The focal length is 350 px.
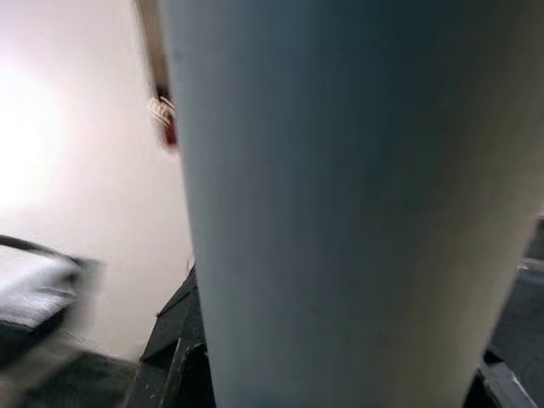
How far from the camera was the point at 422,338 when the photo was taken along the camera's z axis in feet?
0.173

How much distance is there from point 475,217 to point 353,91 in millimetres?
23

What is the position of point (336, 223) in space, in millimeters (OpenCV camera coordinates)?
(8, 3, 44)

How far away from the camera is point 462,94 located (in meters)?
0.037

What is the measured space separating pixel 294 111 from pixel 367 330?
0.110 ft

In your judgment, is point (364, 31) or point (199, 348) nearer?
point (364, 31)

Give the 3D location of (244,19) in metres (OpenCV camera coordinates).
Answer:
(-0.003, -0.020, 0.038)

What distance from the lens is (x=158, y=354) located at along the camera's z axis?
0.064 metres

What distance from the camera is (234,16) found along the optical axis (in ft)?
0.127

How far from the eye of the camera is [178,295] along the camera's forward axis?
0.264 ft

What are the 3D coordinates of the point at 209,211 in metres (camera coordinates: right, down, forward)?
(-0.009, 0.002, 0.051)

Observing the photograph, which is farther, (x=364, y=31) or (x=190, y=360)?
(x=190, y=360)

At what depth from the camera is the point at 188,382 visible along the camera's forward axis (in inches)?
2.37

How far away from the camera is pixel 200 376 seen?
0.063 m

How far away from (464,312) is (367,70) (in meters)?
0.039

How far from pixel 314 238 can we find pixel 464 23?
2.9cm

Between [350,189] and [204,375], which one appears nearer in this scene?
[350,189]

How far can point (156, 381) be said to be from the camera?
2.37 inches

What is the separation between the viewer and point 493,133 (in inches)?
1.56

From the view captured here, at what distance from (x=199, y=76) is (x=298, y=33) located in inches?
0.57
